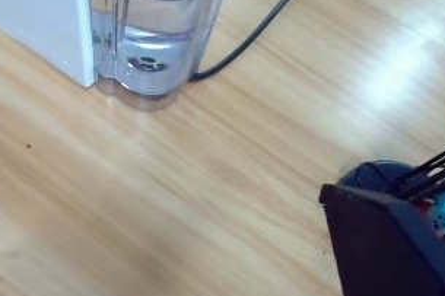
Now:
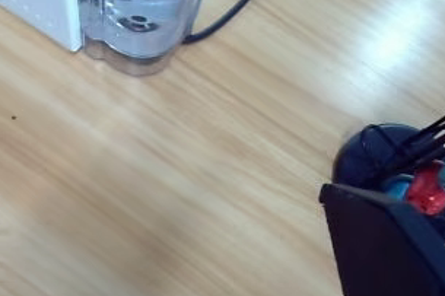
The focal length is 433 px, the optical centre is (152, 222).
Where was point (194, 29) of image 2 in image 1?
[200, 68]
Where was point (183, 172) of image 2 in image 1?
[186, 202]
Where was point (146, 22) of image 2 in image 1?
[155, 63]
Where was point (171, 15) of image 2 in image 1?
[178, 57]
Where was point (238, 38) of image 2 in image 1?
[242, 77]
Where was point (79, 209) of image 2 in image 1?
[87, 235]
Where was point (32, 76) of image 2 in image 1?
[47, 109]
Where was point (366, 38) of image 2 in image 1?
[364, 78]
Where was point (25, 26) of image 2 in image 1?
[42, 62]
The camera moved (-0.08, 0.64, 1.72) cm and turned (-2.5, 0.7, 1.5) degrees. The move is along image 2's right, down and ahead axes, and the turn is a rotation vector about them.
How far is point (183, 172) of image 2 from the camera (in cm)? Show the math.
Same point in image 1: (186, 202)
Lens distortion: small
Corrected for the turn = (186, 202) rotated by (2.5, -0.7, -1.5) degrees = (180, 182)
Parallax in y = 182 - 172 = 10 px
Pixels from centre = 182 - 222 = -40 px
Depth = (focal length * move down - pixels from centre * move ahead) / parallax = (433 * 0.64 - (-40) * 1.72) / 10 = (277.12 - (-68.8)) / 10 = 345.92 / 10 = 34.6 cm
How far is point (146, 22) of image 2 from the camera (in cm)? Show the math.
Same point in image 1: (155, 63)
Lens distortion: small
Corrected for the turn = (155, 63) rotated by (2.5, -0.7, -1.5) degrees = (145, 41)
Parallax in y = 41 - 22 = 19 px
Pixels from centre = 41 - 222 = -181 px
Depth = (focal length * move down - pixels from centre * move ahead) / parallax = (433 * 0.64 - (-181) * 1.72) / 19 = (277.12 - (-311.32)) / 19 = 588.44 / 19 = 31.0 cm
